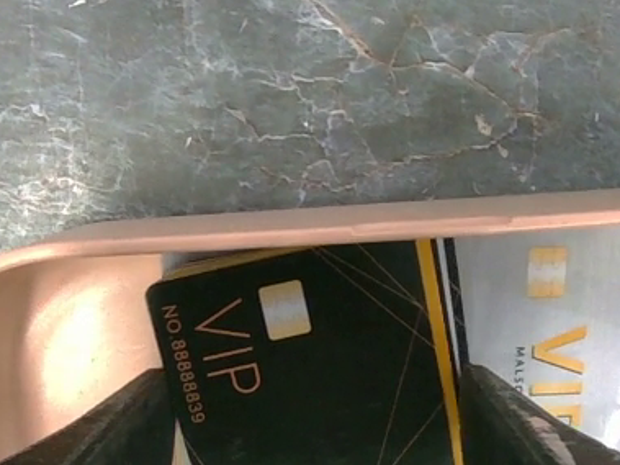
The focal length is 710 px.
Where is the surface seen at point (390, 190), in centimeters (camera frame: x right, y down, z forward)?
(1.7, -0.9, 15.4)

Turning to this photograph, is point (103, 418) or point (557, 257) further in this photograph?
point (557, 257)

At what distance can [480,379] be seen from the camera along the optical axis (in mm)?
133

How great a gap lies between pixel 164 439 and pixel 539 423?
72mm

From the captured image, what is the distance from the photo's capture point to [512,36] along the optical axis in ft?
0.497

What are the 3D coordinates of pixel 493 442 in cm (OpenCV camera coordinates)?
(3.1, 3.6, 11.7)

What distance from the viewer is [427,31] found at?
5.92 inches

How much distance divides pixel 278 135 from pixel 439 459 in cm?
7.5

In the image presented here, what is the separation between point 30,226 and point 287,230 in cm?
6.5

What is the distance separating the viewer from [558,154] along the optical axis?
15.5 cm

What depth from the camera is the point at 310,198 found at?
0.503ft

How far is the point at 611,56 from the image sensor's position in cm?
15.3

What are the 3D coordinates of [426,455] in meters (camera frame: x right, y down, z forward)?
(0.024, 0.046, 0.142)

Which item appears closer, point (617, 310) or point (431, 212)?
point (431, 212)

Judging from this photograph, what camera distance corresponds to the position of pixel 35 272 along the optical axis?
0.146m

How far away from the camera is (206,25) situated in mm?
148

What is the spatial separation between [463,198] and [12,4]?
0.100 meters

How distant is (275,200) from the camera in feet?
0.502

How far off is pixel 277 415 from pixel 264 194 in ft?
0.153

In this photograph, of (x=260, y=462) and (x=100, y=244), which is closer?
(x=100, y=244)

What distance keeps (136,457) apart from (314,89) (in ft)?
0.267
